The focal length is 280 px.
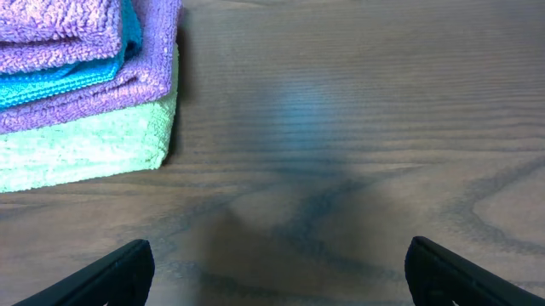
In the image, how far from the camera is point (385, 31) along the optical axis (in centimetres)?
25.5

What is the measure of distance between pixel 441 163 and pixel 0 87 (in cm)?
27.0

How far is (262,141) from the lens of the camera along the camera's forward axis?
20.2 cm

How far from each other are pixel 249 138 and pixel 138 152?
74 mm

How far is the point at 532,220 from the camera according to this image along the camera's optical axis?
17.9 cm

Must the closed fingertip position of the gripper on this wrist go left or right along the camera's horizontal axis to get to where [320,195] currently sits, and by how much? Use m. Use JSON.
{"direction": "right", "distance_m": 0.032}

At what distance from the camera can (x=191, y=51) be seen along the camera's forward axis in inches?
9.46

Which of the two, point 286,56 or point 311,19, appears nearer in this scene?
point 286,56

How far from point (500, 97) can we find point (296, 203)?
191mm

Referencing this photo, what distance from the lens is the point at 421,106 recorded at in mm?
218

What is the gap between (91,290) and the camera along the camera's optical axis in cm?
6.7

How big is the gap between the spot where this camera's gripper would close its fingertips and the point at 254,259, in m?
0.079

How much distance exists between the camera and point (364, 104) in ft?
0.714

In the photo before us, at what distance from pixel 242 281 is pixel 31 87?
0.158 meters

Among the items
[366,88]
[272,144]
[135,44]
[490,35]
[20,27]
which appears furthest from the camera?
[490,35]

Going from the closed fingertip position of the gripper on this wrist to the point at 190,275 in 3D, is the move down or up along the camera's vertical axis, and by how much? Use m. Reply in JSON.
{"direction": "down", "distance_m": 0.039}

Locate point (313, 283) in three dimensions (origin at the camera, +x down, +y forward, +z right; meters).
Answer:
(0.076, 0.161, 0.023)

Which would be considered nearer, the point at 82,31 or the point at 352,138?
the point at 82,31

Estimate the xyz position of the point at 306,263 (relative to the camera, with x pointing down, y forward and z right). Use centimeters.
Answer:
(6.6, 16.6, 1.9)

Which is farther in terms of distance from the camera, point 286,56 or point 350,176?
point 286,56

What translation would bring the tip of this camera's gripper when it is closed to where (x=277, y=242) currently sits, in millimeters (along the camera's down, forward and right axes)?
(21, 76, 3)

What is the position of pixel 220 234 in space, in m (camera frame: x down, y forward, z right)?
(0.051, 0.173, -0.033)

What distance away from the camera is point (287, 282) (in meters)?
0.162

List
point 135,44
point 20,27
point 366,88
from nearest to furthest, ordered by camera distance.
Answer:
point 20,27
point 135,44
point 366,88

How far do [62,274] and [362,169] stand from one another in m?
0.199

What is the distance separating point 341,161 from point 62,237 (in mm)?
188

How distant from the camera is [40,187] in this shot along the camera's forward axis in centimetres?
18.5
